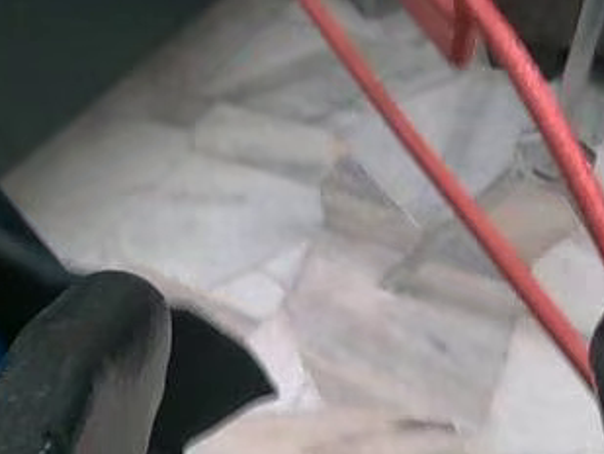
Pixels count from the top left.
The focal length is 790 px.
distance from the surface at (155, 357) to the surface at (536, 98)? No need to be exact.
138 mm
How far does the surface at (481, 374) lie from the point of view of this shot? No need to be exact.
941 mm
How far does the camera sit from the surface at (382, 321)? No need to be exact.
1020 mm
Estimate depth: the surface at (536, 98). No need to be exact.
202 mm
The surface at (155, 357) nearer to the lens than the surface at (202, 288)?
Yes
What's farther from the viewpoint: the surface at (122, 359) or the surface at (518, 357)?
The surface at (518, 357)
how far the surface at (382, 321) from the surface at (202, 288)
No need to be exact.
263 mm
